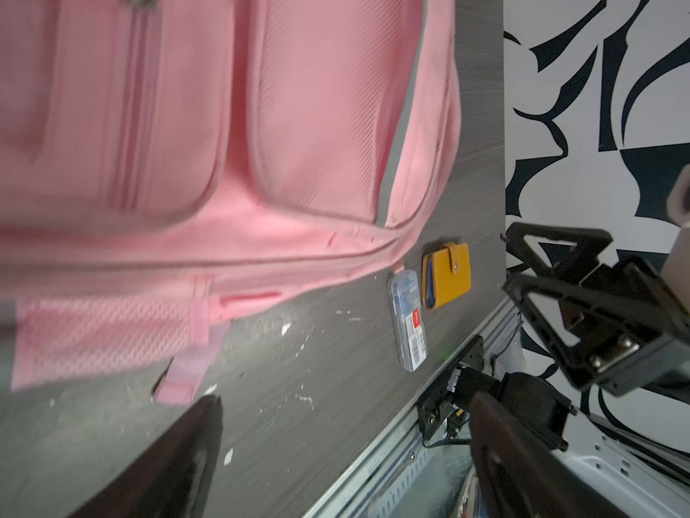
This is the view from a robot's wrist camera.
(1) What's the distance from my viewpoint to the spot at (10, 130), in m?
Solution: Close to 0.102 m.
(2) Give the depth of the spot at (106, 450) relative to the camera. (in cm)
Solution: Maybe 18.8 cm.
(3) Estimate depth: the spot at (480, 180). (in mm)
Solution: About 495 mm from the camera.
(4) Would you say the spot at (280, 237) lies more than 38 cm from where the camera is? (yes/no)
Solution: no
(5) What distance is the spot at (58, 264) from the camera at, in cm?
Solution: 11.7 cm, roughly.
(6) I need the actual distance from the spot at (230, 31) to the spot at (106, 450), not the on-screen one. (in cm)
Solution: roughly 24.6 cm
